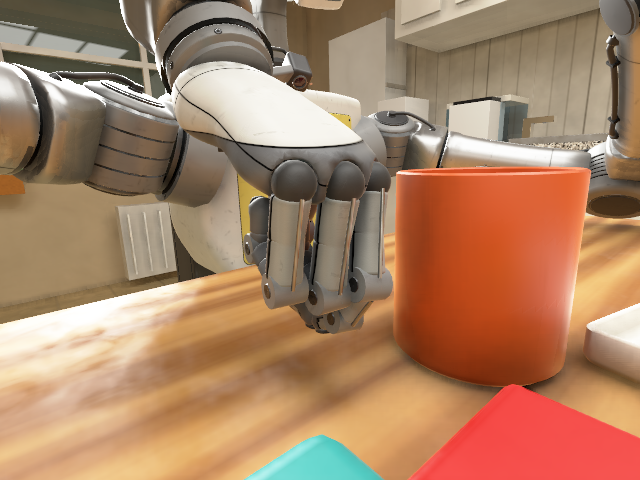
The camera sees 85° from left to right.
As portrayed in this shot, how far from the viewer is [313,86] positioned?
11.766ft

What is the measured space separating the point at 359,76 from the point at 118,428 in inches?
113.38

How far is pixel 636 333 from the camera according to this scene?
225 millimetres

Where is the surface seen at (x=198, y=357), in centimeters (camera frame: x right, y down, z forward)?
(-7.7, 7.4, 22.1)

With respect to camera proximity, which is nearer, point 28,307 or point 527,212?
point 527,212

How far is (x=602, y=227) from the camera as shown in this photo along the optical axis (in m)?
0.571

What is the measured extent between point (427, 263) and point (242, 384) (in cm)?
12.0

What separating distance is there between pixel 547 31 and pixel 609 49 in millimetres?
2049

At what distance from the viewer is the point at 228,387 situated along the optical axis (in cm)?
19.1

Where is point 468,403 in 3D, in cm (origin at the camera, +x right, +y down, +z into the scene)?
(7.3, 8.1, 17.3)

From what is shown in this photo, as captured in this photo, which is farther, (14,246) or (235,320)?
(14,246)

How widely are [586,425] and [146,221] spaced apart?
9.343 feet

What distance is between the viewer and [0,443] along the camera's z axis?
15.6 centimetres

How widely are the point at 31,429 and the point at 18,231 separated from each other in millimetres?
2880

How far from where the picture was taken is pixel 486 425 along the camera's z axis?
0.093 meters

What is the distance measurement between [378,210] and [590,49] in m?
2.339

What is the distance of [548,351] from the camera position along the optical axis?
0.180 m

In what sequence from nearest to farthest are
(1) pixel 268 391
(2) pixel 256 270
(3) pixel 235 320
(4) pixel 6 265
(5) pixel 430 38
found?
1. (1) pixel 268 391
2. (3) pixel 235 320
3. (2) pixel 256 270
4. (5) pixel 430 38
5. (4) pixel 6 265

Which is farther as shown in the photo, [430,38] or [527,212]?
[430,38]

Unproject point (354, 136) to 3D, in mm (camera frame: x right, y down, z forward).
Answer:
(16, -47, 161)

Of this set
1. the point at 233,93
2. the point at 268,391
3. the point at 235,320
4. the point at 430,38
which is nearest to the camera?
the point at 233,93

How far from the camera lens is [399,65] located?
8.472ft

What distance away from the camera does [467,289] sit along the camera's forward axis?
17.5 centimetres
